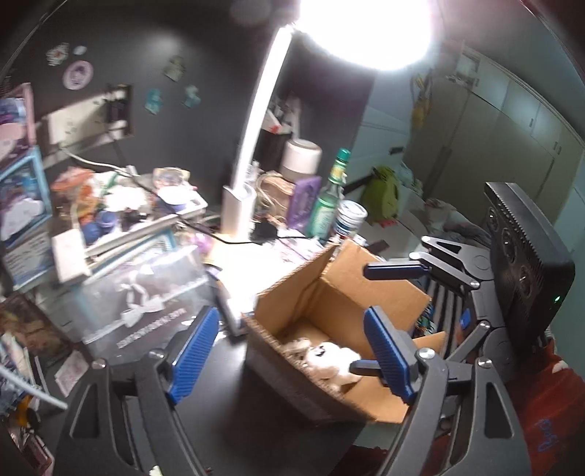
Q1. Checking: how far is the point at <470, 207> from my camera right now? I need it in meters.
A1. 1.935 m or so.

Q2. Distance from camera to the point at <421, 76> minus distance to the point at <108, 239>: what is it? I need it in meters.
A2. The point at <421, 76> is farther by 1.017 m.

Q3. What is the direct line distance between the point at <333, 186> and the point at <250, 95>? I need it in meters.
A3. They're about 0.297 m apart.

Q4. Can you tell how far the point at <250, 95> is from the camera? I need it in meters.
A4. The depth is 0.434 m.

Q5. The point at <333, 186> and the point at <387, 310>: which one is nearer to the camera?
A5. The point at <387, 310> is the nearer one.

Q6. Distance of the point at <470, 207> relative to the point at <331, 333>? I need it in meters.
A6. 2.597 m

